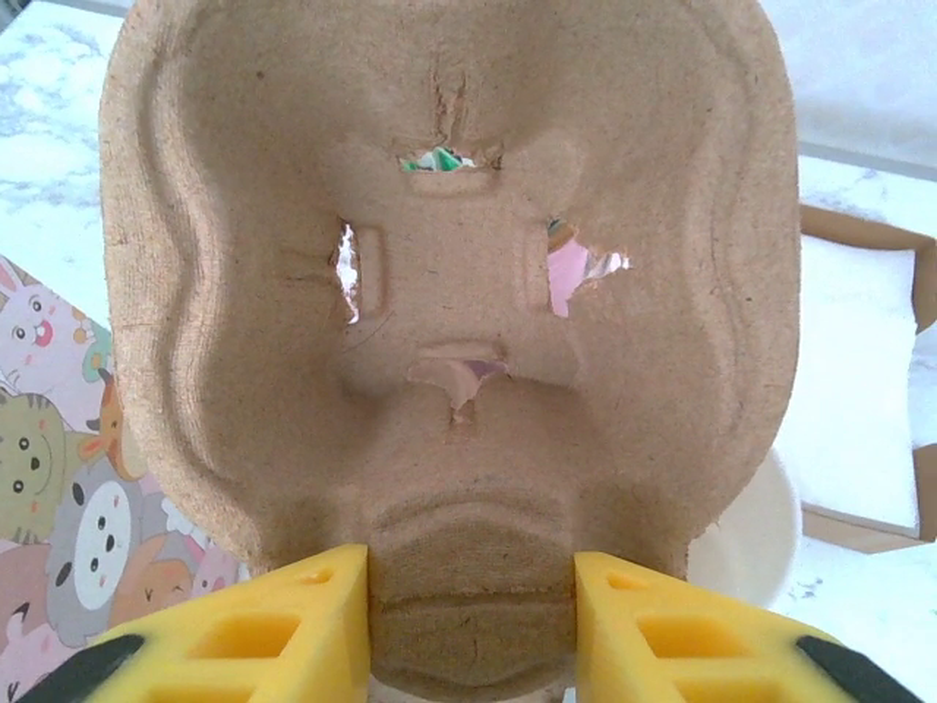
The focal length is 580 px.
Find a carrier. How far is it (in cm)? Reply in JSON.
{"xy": [454, 293], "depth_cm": 11.9}
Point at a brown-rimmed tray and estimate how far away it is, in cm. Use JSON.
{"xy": [864, 381], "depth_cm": 35.4}
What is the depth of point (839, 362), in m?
0.361
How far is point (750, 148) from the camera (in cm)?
8.5
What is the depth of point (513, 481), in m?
0.089
